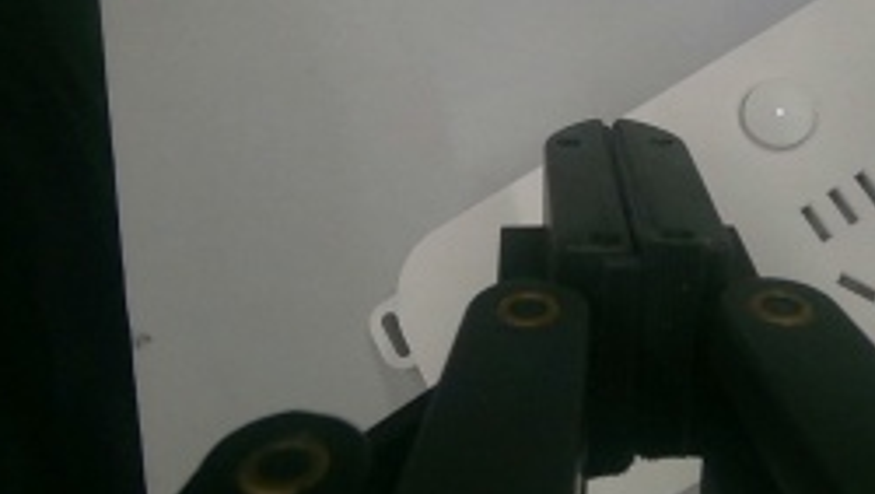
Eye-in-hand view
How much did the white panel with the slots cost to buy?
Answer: Can't tell from the photo.
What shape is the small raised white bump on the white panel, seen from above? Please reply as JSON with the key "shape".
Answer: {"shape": "round"}
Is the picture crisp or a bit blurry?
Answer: A bit blurry.
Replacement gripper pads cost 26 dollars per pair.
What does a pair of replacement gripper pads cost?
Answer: 26 dollars.
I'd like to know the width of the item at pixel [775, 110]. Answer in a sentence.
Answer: It measures about 0.015 m.
